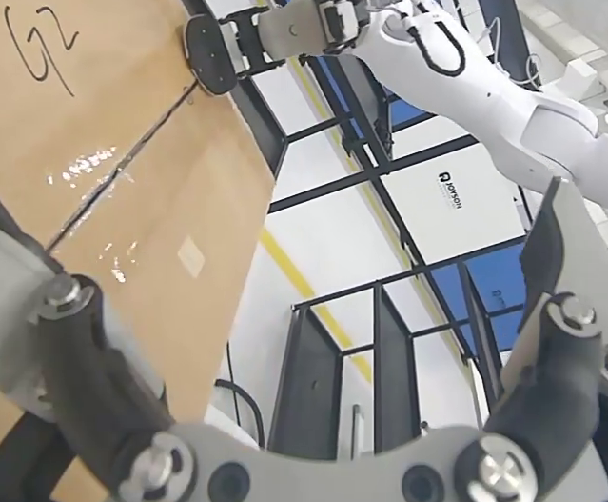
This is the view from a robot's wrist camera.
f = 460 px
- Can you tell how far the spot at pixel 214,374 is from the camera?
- Close to 266 mm.
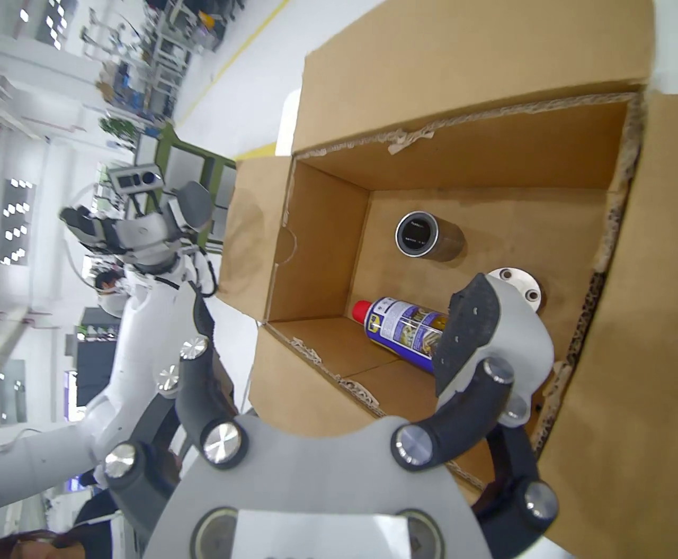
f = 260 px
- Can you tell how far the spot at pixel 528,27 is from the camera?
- Close to 129 mm.
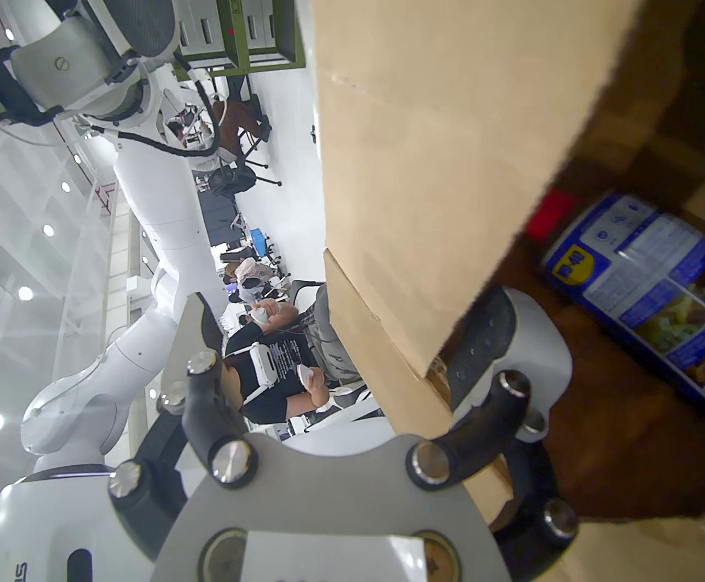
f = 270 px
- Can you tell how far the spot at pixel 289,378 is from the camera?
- Close to 1042 mm.
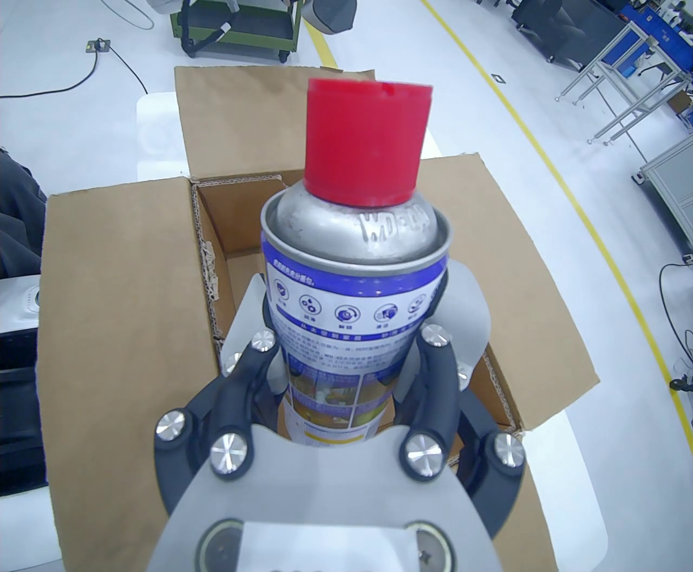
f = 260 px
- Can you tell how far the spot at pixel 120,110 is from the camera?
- Close to 1082 mm.
